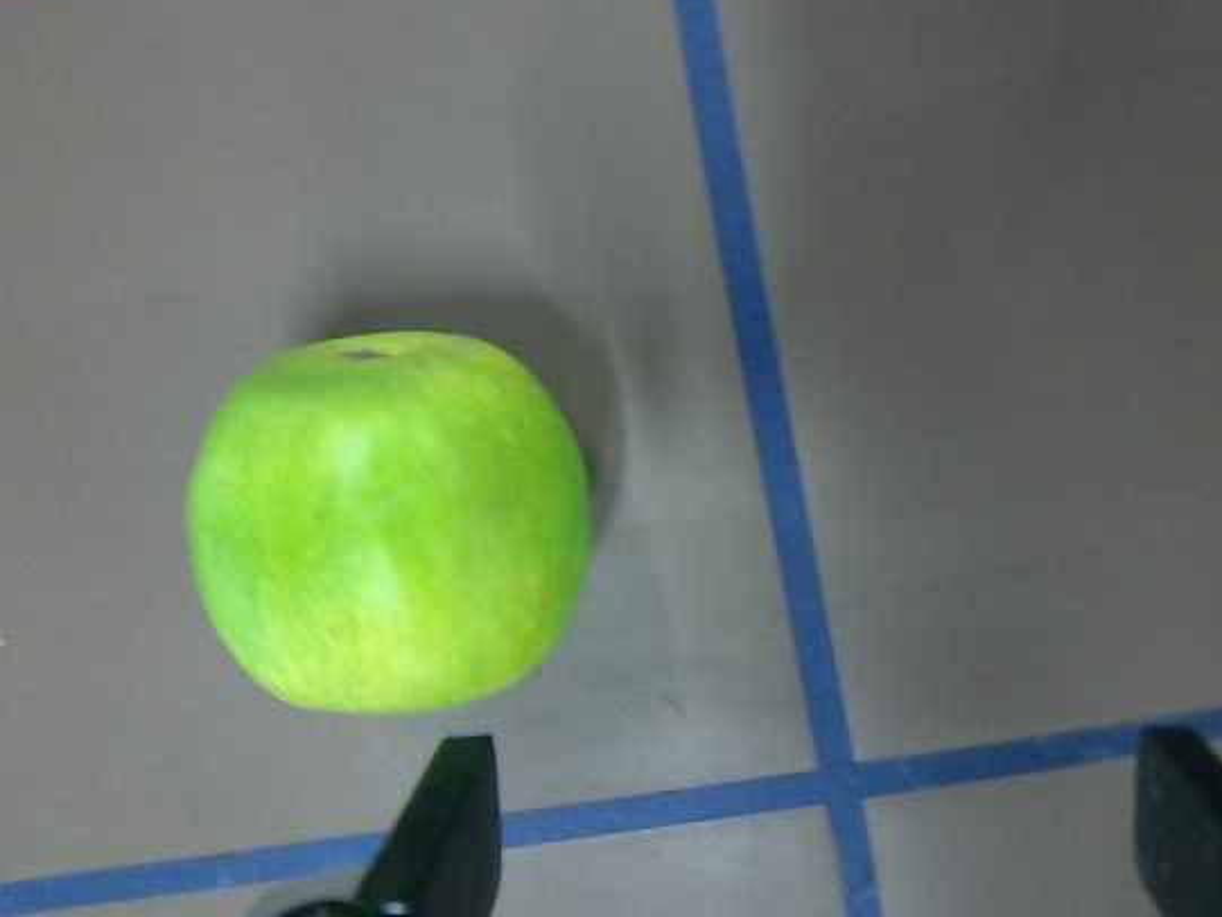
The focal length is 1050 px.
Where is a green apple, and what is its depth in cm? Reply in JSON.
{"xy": [387, 522], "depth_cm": 20.6}
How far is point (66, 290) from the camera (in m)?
0.259
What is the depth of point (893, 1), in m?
0.250
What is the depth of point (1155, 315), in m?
0.260
